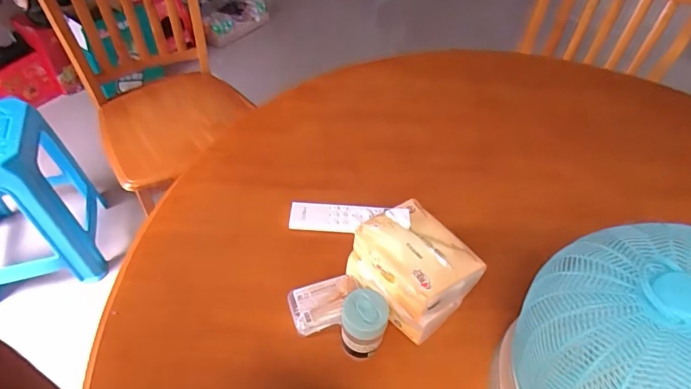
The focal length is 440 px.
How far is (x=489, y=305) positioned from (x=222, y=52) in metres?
2.056

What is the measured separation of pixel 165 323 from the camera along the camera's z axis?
0.520 metres

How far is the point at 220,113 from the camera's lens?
3.983 ft

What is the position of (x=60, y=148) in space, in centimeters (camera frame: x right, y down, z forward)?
(-87.9, -14.3, 137.1)

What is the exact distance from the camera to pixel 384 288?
1.673 feet

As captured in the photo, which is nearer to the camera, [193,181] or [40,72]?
[193,181]

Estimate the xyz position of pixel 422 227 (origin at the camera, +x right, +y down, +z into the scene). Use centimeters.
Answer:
(9.1, 3.9, 52.5)

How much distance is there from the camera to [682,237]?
38.1cm

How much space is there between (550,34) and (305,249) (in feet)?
3.302

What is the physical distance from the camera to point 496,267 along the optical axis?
1.989ft

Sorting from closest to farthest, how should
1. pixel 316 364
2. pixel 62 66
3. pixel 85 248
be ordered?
pixel 316 364 → pixel 85 248 → pixel 62 66

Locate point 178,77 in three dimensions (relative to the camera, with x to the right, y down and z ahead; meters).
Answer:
(-0.523, -0.365, 1.386)

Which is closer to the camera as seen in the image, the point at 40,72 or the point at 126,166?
the point at 126,166

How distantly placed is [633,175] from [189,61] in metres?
1.234

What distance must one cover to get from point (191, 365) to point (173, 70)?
115.5cm

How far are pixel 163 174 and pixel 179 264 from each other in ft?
1.916

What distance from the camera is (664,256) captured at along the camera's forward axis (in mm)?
365

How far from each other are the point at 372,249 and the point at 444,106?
16.89 inches

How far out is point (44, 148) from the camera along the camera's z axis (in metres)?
1.342

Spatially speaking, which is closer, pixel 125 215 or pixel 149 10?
pixel 149 10

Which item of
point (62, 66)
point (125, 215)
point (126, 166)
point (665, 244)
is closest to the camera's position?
point (665, 244)

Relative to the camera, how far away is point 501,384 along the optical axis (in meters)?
0.464

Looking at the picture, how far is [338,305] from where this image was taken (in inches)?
20.29
